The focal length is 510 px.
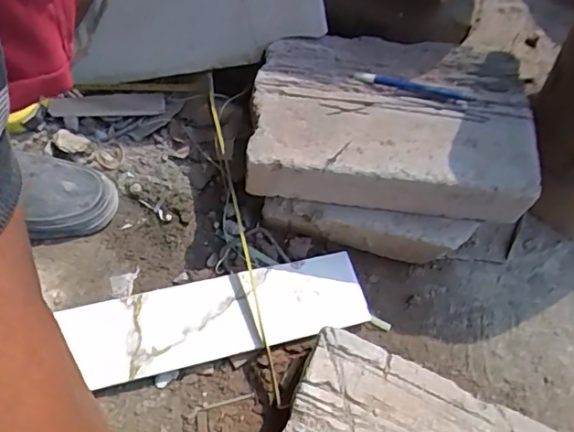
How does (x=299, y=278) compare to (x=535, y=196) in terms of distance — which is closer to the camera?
(x=535, y=196)

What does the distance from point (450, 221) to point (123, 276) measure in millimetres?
379

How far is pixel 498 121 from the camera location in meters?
0.543

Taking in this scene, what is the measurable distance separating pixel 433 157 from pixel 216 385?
1.090 feet

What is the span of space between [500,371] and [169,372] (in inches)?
14.36

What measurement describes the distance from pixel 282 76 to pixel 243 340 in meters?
0.292

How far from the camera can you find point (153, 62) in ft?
2.356

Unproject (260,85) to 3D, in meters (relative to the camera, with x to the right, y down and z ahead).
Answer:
(-0.029, -0.143, 0.563)

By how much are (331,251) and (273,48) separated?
0.247 metres

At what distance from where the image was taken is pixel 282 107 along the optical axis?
1.790 ft

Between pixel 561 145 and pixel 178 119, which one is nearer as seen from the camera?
pixel 561 145

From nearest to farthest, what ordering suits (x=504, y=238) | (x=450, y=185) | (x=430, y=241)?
1. (x=450, y=185)
2. (x=430, y=241)
3. (x=504, y=238)

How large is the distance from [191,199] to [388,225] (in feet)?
0.809

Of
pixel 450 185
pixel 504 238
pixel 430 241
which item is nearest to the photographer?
pixel 450 185

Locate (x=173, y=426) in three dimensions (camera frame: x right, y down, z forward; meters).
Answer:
(-0.117, 0.215, 0.526)

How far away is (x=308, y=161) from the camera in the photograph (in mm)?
519

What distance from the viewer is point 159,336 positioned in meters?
0.547

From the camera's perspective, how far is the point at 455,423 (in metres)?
0.477

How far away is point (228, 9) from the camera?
1.902 feet

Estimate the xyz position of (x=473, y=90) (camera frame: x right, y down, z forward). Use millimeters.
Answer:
(204, -137, 559)

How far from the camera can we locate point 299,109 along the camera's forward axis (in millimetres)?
543

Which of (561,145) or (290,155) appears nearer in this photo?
(290,155)

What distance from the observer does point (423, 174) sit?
51.5 cm
